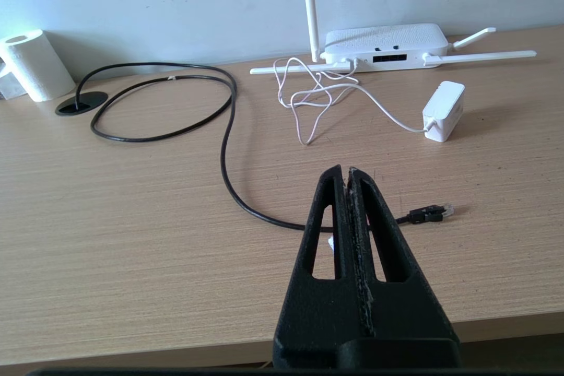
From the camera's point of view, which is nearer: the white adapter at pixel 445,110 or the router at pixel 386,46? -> the white adapter
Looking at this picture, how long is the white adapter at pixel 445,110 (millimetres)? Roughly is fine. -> 73 mm
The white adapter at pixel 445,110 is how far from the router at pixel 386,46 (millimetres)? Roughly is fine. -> 232 mm
